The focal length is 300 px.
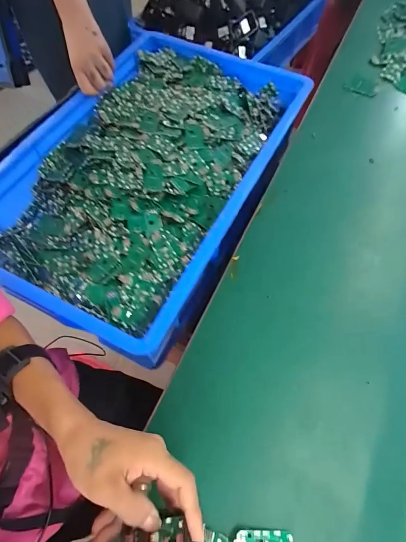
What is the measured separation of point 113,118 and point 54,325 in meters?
0.455

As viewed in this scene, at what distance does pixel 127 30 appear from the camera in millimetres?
989

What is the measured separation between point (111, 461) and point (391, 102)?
0.754m

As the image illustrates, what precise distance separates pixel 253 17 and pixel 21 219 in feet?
2.820

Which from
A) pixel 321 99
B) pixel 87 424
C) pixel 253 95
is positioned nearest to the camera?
pixel 87 424

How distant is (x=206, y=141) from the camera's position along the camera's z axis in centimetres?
61.0

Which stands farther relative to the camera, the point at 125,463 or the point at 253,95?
the point at 253,95

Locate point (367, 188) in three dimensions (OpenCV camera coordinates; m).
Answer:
(0.278, -0.137, 0.541)

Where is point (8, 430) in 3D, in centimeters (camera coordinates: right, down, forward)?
(-25.8, 21.2, 36.8)

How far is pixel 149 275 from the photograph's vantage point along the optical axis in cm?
49.8

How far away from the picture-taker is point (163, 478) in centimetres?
23.1

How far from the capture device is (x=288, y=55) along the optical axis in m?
1.198

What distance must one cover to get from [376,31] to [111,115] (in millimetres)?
606

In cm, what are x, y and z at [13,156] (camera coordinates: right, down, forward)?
(-35.9, -21.2, 57.2)

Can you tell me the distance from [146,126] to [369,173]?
41.6 cm

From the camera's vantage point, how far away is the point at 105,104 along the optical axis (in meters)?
0.628

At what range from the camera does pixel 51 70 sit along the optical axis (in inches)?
42.54

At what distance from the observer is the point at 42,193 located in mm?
574

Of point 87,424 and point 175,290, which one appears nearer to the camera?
point 87,424

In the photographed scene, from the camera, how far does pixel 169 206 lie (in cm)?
56.9

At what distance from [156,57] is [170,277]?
53.8 cm

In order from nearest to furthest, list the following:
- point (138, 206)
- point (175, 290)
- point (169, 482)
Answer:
1. point (169, 482)
2. point (175, 290)
3. point (138, 206)

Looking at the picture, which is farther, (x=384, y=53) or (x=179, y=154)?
(x=384, y=53)
